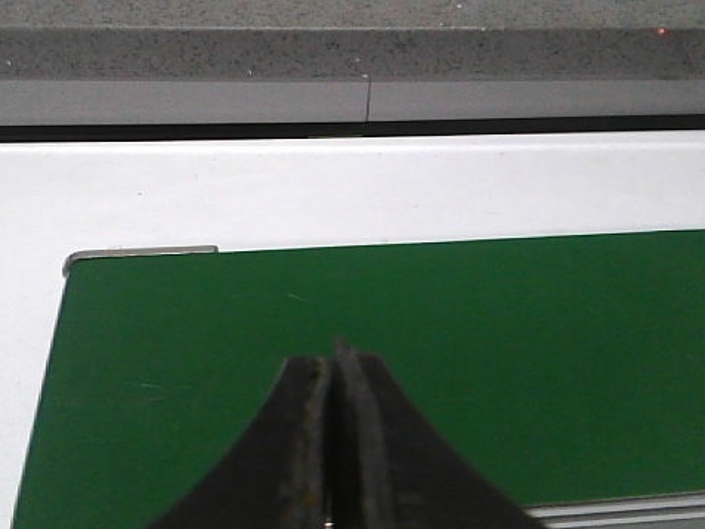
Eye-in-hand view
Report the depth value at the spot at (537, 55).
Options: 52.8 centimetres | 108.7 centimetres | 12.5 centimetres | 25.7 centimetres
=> 52.8 centimetres
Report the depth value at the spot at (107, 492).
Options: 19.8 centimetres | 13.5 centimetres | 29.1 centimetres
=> 29.1 centimetres
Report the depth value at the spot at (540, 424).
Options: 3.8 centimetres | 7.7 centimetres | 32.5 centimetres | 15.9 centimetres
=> 32.5 centimetres
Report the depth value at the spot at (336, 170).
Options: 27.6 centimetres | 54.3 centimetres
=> 54.3 centimetres
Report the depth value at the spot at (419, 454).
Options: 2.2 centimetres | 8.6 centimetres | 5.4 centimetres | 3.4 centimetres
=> 8.6 centimetres
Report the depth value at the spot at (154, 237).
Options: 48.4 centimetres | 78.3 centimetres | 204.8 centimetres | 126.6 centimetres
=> 48.4 centimetres
